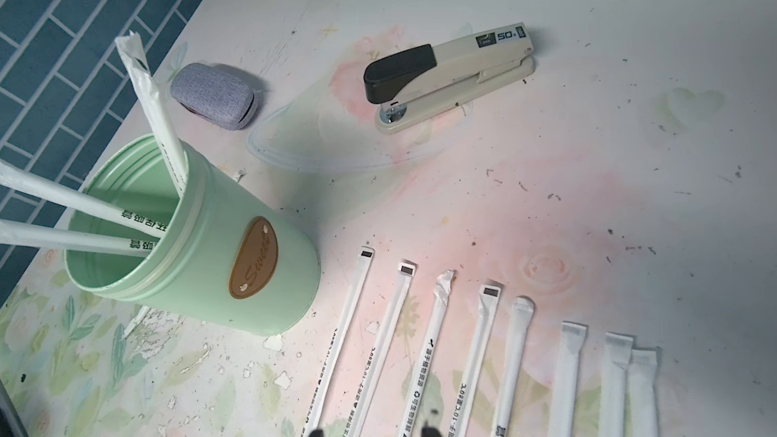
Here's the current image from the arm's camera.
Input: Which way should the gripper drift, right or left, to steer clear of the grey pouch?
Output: Right.
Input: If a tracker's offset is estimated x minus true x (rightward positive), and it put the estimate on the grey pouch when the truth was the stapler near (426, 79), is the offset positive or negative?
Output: Negative.
